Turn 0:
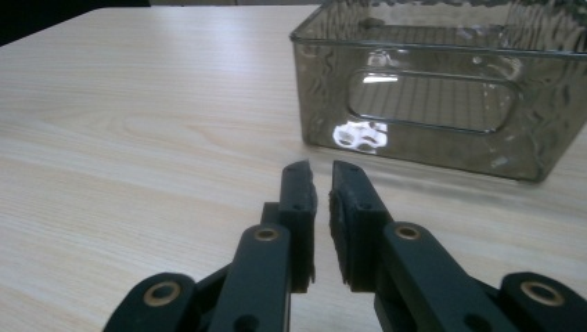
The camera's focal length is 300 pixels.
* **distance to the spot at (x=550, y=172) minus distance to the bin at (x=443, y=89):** 26 mm
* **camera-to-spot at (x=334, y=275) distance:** 151 mm
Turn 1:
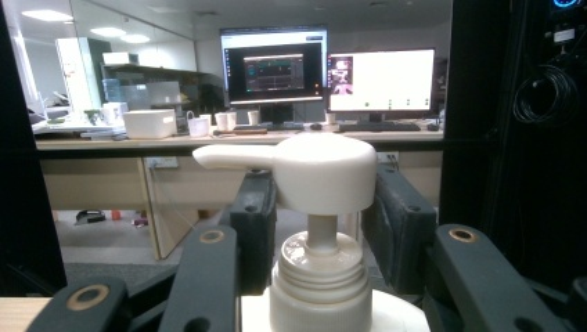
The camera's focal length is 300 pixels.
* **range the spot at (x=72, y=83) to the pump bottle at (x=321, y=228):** 5299 mm
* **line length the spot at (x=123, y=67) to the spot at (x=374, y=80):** 3995 mm
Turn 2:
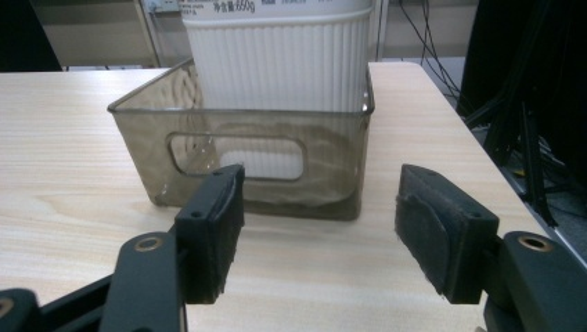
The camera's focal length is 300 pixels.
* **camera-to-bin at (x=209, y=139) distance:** 184 mm
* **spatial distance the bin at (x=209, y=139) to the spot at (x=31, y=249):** 142 mm
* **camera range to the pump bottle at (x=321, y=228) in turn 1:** 90 mm
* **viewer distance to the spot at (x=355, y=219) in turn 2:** 203 mm
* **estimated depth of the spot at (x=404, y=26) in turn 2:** 1420 mm
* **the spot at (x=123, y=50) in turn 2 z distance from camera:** 1655 mm
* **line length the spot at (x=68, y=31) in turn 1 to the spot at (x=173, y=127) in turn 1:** 3745 mm
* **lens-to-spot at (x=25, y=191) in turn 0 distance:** 216 mm
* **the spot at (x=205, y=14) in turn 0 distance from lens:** 485 mm
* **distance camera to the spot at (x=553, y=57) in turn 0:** 134 mm
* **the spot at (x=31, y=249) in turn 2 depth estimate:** 197 mm
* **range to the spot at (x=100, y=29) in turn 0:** 481 mm
